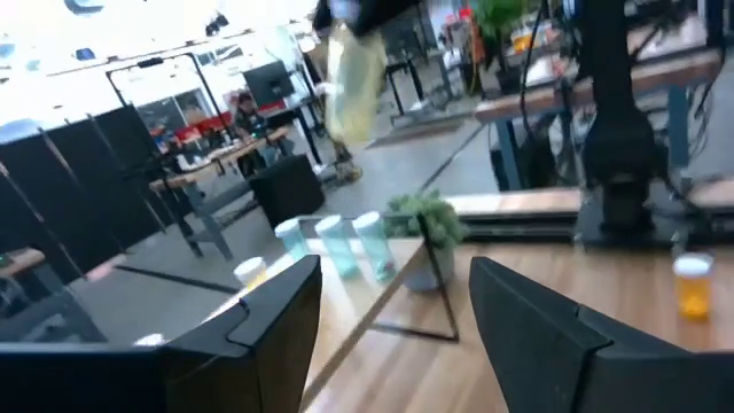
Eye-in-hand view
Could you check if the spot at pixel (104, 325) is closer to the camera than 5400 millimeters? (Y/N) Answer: Y.
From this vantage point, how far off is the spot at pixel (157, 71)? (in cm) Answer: Approximately 451.6 centimeters.
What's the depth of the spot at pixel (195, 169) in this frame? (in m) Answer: Approximately 3.352 meters.
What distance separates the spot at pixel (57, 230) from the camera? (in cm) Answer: Approximately 388.1 centimeters.
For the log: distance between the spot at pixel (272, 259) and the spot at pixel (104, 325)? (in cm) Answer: Approximately 142.3 centimeters.
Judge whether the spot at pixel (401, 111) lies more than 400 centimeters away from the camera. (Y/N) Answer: Y.
